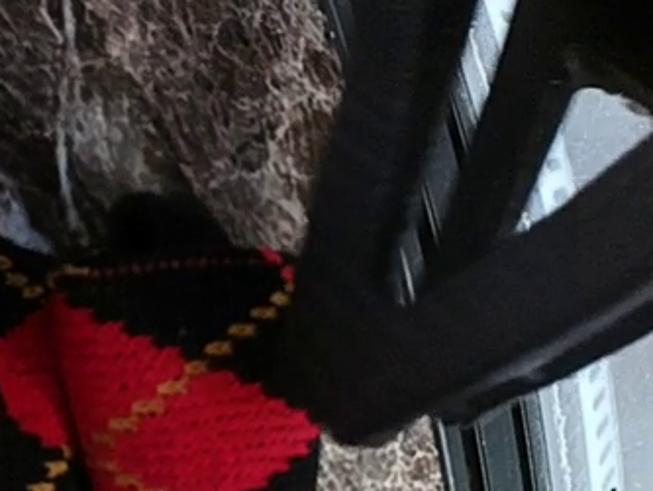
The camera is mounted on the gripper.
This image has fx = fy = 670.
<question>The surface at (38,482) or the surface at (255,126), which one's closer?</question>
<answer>It looks like the surface at (38,482) is nearer.</answer>
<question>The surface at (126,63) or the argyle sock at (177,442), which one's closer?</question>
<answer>It looks like the argyle sock at (177,442) is nearer.</answer>
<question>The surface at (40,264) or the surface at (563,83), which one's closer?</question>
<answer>It looks like the surface at (40,264) is nearer.</answer>
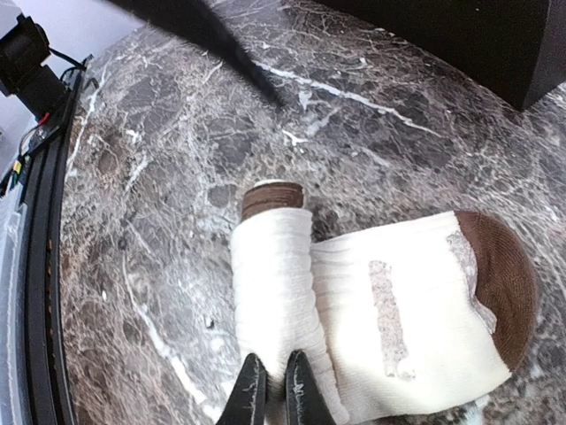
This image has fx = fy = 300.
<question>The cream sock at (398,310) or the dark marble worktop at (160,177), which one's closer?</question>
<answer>It looks like the cream sock is nearer.</answer>
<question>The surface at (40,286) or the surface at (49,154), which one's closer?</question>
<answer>It looks like the surface at (40,286) is nearer.</answer>
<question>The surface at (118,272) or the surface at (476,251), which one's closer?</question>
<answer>It looks like the surface at (476,251) is nearer.</answer>
